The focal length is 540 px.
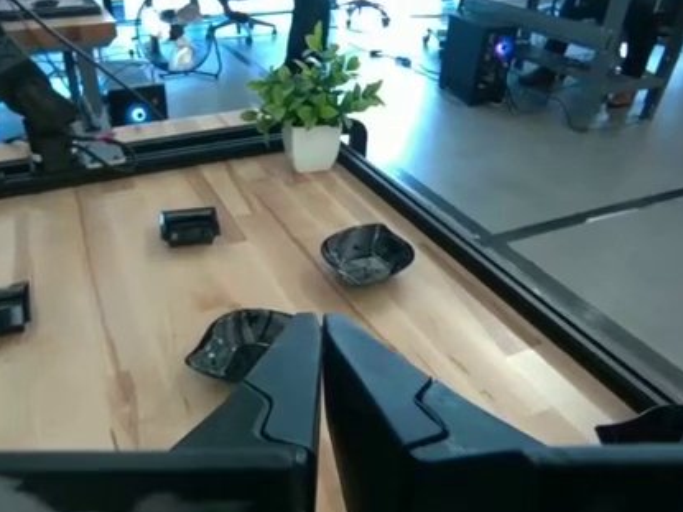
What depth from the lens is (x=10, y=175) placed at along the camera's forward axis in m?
0.63

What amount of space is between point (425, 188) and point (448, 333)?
218.2 cm

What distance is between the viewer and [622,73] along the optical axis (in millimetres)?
3483

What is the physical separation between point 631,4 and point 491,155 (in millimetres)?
1202

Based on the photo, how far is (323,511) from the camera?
0.33 meters

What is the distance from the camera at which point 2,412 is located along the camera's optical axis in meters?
0.36

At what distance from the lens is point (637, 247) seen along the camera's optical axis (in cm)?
228.0

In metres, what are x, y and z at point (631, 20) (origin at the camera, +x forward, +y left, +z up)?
(3.230, -1.647, 1.349)

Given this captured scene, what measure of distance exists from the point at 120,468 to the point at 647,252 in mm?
2539

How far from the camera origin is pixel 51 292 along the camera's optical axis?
0.48 meters

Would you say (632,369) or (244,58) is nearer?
(632,369)

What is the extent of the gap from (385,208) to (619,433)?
0.36 meters

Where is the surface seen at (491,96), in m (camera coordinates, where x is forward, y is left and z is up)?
(3.619, -0.969, 1.047)

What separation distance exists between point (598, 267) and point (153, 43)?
3.05m

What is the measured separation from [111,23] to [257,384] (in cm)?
166.2

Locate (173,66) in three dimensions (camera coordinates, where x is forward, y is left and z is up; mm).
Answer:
(3618, 1175, 1325)

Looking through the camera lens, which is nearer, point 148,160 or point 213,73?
point 148,160

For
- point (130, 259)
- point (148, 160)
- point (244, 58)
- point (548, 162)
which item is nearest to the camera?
point (130, 259)

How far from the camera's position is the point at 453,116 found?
3.44 m

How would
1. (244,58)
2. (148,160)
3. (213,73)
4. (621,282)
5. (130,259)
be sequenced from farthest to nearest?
(244,58) → (213,73) → (621,282) → (148,160) → (130,259)

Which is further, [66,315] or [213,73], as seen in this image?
[213,73]

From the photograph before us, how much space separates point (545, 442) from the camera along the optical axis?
39.0 centimetres

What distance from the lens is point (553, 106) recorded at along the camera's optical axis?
367.5 centimetres
